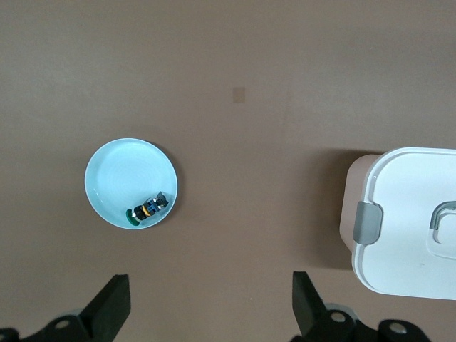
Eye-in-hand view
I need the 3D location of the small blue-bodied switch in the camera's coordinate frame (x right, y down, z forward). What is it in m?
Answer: (-0.152, 0.066, 0.531)
